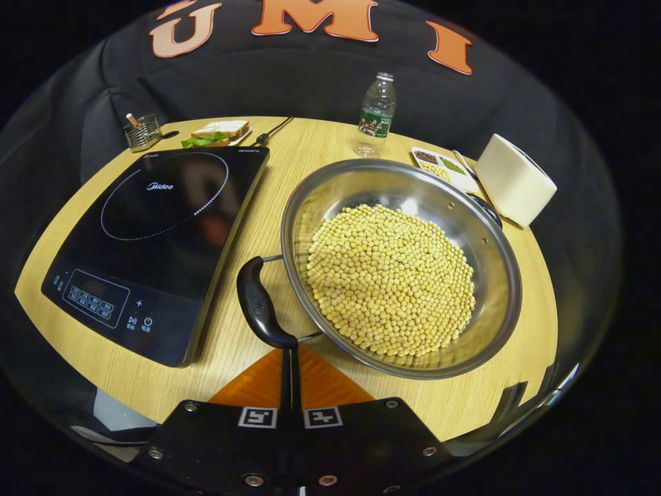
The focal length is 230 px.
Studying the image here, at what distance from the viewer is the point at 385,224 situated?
27.6 centimetres

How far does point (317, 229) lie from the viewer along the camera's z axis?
0.251 m

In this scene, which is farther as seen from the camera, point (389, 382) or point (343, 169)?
point (343, 169)

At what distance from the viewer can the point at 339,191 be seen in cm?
26.5

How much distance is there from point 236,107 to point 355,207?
2.025ft

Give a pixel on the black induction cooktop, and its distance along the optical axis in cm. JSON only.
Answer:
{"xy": [162, 234], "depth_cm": 17.7}

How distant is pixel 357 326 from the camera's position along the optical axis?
19.2 centimetres

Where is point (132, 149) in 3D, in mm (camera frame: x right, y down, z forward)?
(-481, -299, 338)

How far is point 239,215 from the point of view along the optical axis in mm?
215

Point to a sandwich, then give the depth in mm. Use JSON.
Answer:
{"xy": [217, 132], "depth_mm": 340}

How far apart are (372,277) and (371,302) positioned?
3.1 cm

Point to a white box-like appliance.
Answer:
[513,180]

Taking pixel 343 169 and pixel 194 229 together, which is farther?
pixel 343 169

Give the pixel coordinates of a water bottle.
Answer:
(376,114)

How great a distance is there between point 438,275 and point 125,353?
0.369 metres

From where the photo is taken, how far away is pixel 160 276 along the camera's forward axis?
0.151 meters

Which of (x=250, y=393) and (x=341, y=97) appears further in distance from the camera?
(x=341, y=97)

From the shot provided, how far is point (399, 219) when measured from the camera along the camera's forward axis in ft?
0.943

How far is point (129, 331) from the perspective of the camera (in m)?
0.113

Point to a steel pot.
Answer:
(493, 275)

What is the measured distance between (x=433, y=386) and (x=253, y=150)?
417 millimetres

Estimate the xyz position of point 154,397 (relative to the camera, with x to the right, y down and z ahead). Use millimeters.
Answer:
(-157, 166, 112)

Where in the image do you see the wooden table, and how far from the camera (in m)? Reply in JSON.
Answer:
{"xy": [252, 227], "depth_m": 0.262}
